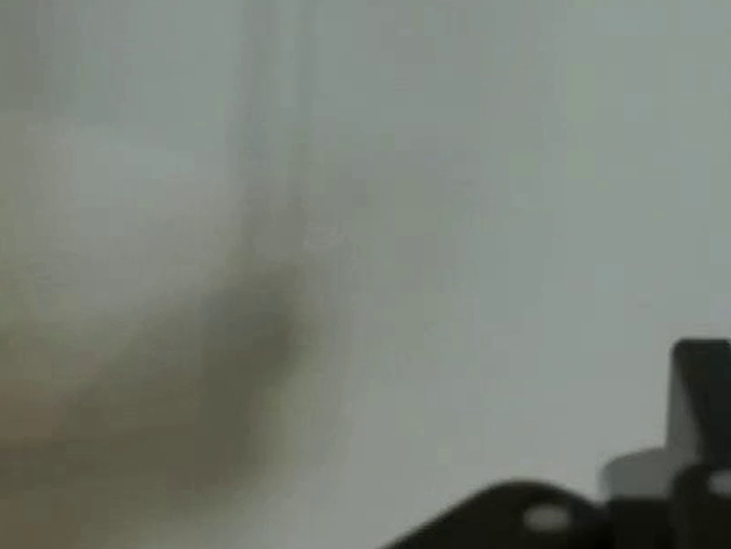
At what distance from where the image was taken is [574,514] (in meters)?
0.118

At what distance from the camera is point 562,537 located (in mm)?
115

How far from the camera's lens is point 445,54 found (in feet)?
1.075

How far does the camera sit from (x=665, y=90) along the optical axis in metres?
0.371

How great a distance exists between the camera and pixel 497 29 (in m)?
0.336

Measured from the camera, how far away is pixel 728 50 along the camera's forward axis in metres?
0.384

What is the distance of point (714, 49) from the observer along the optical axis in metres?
0.381

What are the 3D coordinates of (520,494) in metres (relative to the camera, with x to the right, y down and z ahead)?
(0.015, 0.020, 0.121)

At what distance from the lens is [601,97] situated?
35.7 cm

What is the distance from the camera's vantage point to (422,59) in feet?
1.062

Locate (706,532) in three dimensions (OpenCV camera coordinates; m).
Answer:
(0.031, 0.023, 0.116)
